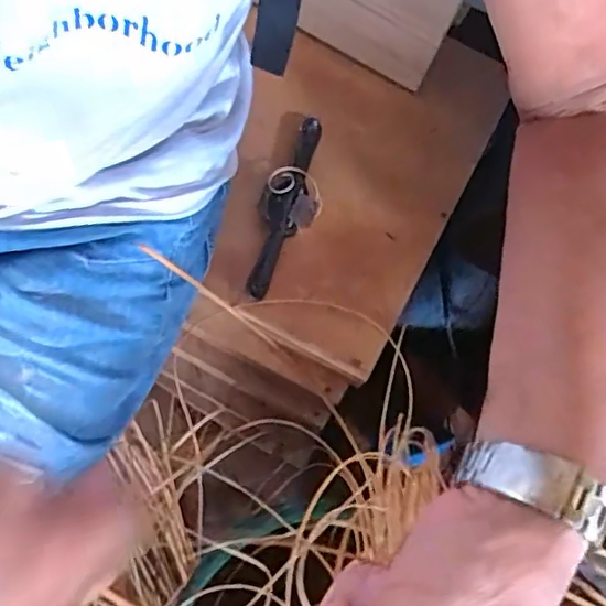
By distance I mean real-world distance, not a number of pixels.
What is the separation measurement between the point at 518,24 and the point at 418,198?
37.4 cm

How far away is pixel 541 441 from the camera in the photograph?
0.266 metres

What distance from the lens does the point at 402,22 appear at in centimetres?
62.6

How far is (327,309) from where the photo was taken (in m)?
0.611

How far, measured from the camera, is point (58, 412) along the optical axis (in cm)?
50.6

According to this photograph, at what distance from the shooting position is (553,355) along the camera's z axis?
28.2cm

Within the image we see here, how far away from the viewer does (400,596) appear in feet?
0.784

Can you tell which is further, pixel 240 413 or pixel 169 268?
pixel 240 413

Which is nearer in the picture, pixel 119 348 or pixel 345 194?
pixel 119 348

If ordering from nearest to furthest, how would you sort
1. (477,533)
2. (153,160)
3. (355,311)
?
(477,533)
(153,160)
(355,311)

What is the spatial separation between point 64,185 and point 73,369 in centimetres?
14.8

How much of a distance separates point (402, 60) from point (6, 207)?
1.358 ft

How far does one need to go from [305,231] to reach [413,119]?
0.175m

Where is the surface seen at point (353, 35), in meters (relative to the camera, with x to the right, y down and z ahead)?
(0.053, -0.280, 0.656)

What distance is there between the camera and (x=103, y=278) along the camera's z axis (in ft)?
1.623

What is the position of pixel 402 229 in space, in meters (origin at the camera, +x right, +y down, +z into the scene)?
(0.103, -0.076, 0.647)

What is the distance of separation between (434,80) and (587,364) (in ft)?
1.577

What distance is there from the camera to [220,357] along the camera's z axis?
0.726 metres

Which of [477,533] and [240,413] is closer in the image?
[477,533]

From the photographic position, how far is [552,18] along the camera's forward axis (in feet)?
0.895

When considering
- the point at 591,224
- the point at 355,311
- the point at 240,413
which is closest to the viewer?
the point at 591,224

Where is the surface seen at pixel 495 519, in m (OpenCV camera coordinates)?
(0.076, 0.086, 0.249)

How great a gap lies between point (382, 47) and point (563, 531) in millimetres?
542
